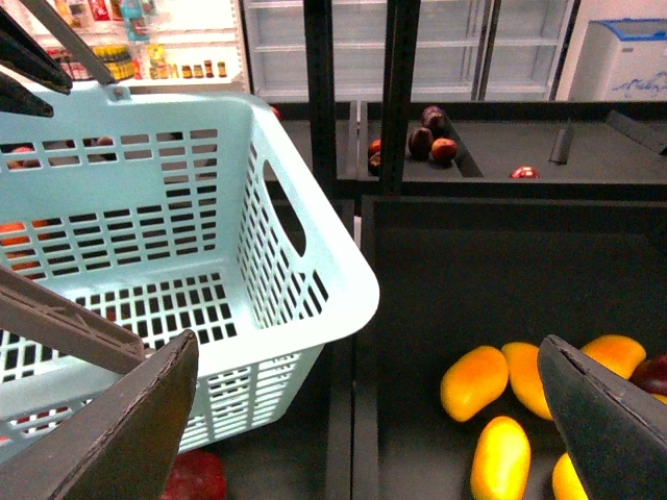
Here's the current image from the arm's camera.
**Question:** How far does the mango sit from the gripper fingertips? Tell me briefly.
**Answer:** The mango lies roughly 423 millimeters from the fingertips.

